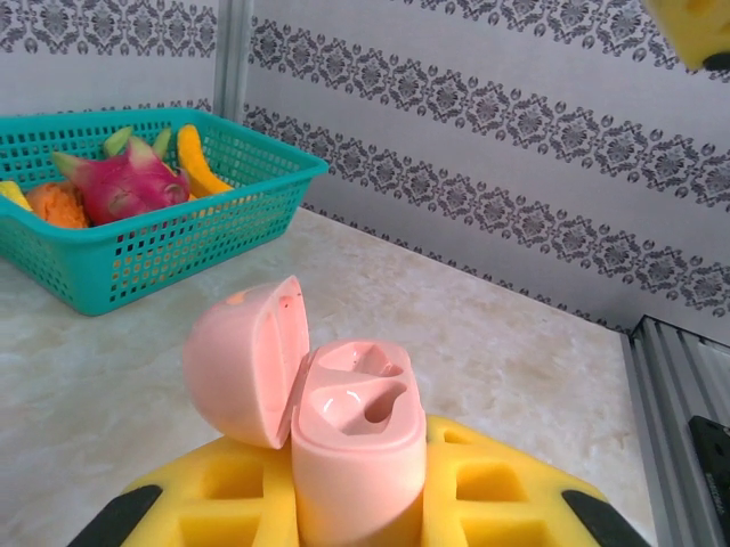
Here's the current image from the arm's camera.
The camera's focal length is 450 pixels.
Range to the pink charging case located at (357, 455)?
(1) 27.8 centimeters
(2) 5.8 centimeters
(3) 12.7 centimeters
2
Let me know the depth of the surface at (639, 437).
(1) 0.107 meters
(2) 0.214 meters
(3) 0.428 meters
3
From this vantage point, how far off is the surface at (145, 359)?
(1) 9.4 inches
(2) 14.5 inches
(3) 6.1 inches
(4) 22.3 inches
2
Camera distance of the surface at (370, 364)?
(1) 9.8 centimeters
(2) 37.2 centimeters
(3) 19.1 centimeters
1
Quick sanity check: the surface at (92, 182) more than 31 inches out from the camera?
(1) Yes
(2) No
2
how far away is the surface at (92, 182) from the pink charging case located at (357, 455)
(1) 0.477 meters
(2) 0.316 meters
1
